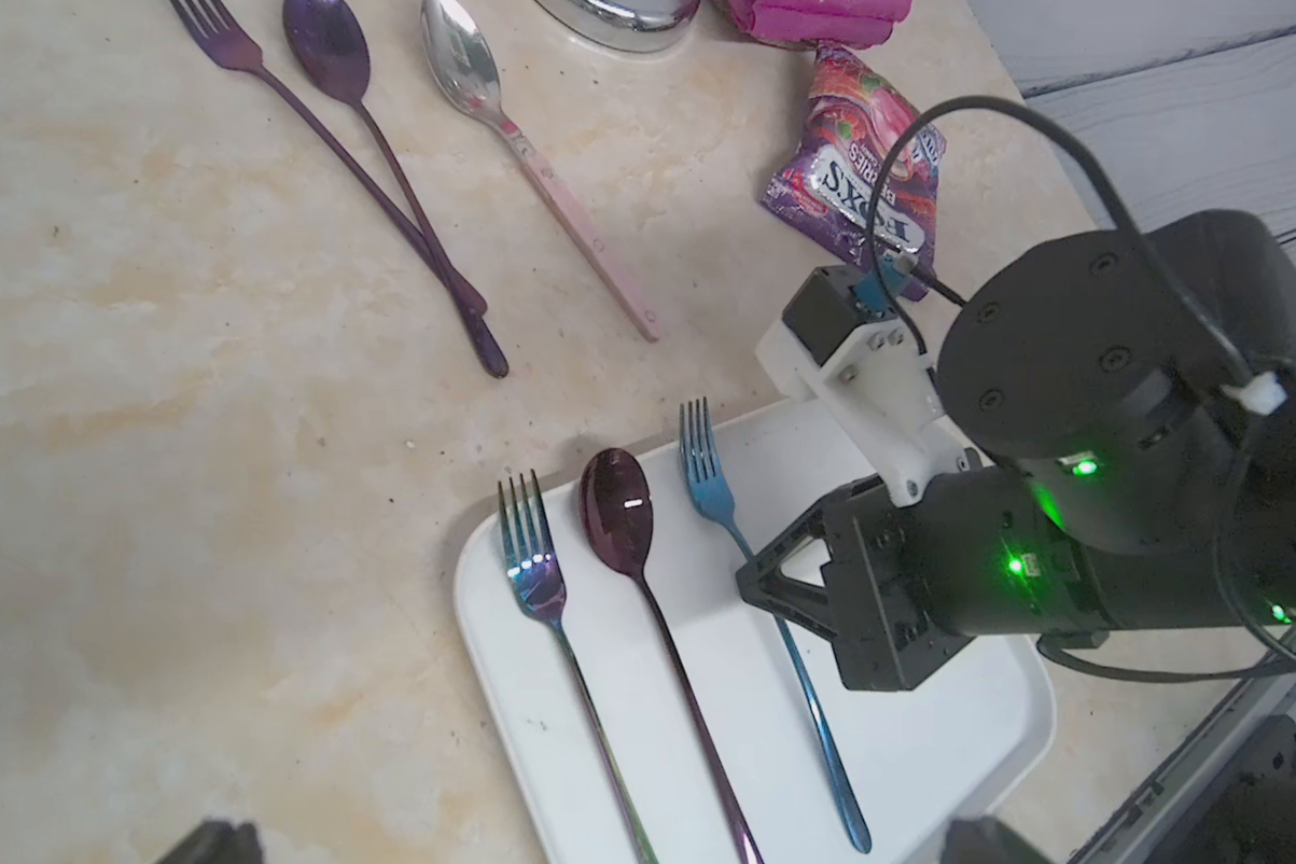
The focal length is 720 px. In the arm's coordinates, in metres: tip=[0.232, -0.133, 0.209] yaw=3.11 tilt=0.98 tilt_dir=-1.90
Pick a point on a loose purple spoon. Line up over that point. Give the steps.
Loose purple spoon: pixel (337, 49)
Where the gripper would land: (346, 799)
Error right in the image ~ -0.047 m
Error up in the image ~ 0.302 m
Image right, in the arm's axes = (cos(yaw), sin(yaw)) = (cos(3.11), sin(3.11)) = (-1.000, 0.032)
Image up, in the arm's axes = (-sin(yaw), cos(yaw)) = (-0.032, -1.000)
Move = error right * image right + error up * image up = -0.047 * (-1.000, 0.032) + 0.302 * (-0.032, -1.000) = (0.037, -0.304) m
Goal = tip + move = (0.232, -0.133) + (0.037, -0.304) = (0.269, -0.437) m
Distance to move = sqrt(0.037**2 + (-0.304)**2) = 0.306 m
Lined up before the move (within 0.02 m)? 0.306 >= 0.02, so no
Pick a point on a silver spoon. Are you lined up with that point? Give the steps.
Silver spoon: pixel (467, 57)
Where the gripper would land: (346, 799)
Error right in the image ~ 0.016 m
Error up in the image ~ 0.323 m
Image right, in the arm's axes = (cos(yaw), sin(yaw)) = (cos(3.11), sin(3.11)) = (-1.000, 0.032)
Image up, in the arm's axes = (-sin(yaw), cos(yaw)) = (-0.032, -1.000)
Move = error right * image right + error up * image up = 0.016 * (-1.000, 0.032) + 0.323 * (-0.032, -1.000) = (-0.026, -0.322) m
Goal = tip + move = (0.232, -0.133) + (-0.026, -0.322) = (0.206, -0.455) m
Distance to move = sqrt((-0.026)**2 + (-0.322)**2) = 0.323 m
Lined up (within 0.02 m)? 0.323 >= 0.02, so no
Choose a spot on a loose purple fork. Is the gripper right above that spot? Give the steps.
Loose purple fork: pixel (305, 115)
Where the gripper would land: (346, 799)
Error right in the image ~ -0.055 m
Error up in the image ~ 0.266 m
Image right, in the arm's axes = (cos(yaw), sin(yaw)) = (cos(3.11), sin(3.11)) = (-1.000, 0.032)
Image up, in the arm's axes = (-sin(yaw), cos(yaw)) = (-0.032, -1.000)
Move = error right * image right + error up * image up = -0.055 * (-1.000, 0.032) + 0.266 * (-0.032, -1.000) = (0.046, -0.268) m
Goal = tip + move = (0.232, -0.133) + (0.046, -0.268) = (0.278, -0.401) m
Distance to move = sqrt(0.046**2 + (-0.268)**2) = 0.272 m
Lined up (within 0.02 m)? 0.272 >= 0.02, so no
